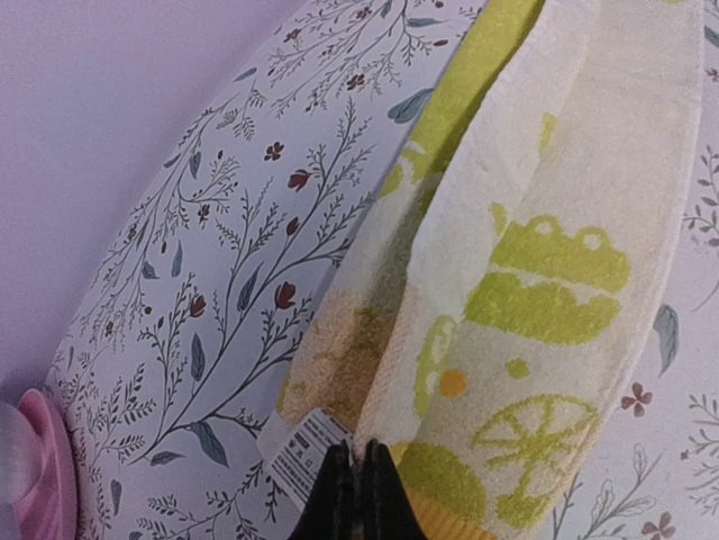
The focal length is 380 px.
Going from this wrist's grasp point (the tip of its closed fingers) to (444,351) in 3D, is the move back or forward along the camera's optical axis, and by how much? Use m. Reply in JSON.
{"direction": "forward", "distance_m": 0.058}

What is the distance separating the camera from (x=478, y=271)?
0.157 meters

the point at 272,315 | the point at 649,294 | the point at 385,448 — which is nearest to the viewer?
the point at 385,448

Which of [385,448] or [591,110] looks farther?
[591,110]

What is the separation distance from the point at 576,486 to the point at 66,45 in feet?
1.482

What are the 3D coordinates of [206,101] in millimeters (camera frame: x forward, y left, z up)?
(342, 151, 164)

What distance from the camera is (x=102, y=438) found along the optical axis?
0.819 ft

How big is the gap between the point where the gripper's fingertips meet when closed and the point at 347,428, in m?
0.062

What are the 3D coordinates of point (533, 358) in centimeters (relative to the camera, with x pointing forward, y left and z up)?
(13.5, -6.8, -3.6)

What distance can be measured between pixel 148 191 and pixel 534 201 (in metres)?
0.333

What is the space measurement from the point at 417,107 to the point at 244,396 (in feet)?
0.627

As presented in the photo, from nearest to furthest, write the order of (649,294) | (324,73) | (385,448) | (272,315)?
(385,448)
(649,294)
(272,315)
(324,73)

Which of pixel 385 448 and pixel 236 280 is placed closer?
pixel 385 448

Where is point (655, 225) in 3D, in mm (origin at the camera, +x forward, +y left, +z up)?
(126, -125, 17)

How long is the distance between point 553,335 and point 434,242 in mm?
62

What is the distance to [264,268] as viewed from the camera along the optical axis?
0.221 m

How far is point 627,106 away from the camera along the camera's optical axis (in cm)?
14.5

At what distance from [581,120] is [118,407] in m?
0.361

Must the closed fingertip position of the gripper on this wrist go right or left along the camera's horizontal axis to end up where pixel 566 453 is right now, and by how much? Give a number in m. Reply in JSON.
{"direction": "right", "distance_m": 0.078}

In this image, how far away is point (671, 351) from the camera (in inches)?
4.36

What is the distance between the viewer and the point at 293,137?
250 millimetres

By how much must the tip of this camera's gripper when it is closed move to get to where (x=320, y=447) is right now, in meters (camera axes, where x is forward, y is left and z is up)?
(0.062, 0.016, -0.028)

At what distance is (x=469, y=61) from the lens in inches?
7.73

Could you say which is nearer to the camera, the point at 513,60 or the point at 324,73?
the point at 513,60

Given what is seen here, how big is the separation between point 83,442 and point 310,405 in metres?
0.265

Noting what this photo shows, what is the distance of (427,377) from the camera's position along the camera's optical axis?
14.8 cm

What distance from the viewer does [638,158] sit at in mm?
137
